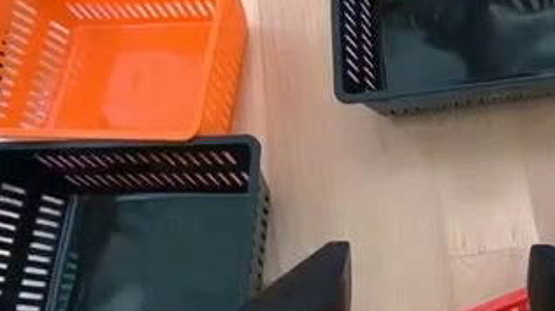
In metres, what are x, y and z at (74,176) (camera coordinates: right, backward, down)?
(-0.117, -0.366, 0.013)

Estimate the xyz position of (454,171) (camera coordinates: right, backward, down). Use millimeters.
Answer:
(100, -309, 9)

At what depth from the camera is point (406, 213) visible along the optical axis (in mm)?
311

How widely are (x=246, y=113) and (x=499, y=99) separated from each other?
155 mm

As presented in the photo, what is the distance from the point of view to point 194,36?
398 mm

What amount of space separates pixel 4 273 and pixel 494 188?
27.9 centimetres

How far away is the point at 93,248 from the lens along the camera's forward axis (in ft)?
1.224

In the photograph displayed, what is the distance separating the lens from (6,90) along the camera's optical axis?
1.282 ft

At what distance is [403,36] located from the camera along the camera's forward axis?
1.128ft

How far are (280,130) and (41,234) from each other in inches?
6.09

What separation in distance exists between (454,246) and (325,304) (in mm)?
235

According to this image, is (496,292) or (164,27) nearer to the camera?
(496,292)

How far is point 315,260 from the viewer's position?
95 millimetres

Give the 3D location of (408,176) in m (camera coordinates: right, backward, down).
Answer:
(0.075, -0.317, 0.012)

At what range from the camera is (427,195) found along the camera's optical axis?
31.0 cm

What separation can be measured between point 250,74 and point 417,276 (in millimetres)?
166

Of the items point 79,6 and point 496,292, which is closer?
point 496,292

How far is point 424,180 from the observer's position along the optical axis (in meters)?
0.314

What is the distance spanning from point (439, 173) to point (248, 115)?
12.5cm

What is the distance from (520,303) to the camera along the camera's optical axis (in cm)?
22.4
